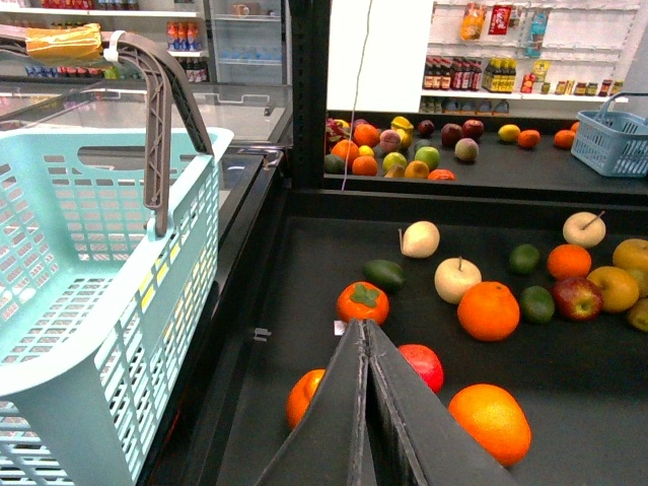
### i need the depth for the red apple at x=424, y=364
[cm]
~54.3 cm

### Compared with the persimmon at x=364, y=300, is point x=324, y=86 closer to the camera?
nope

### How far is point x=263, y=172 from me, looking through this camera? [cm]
~87.2 cm

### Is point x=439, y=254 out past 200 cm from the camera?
nope

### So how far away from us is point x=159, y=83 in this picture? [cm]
~26.4 cm

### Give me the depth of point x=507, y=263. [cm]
~85.6 cm

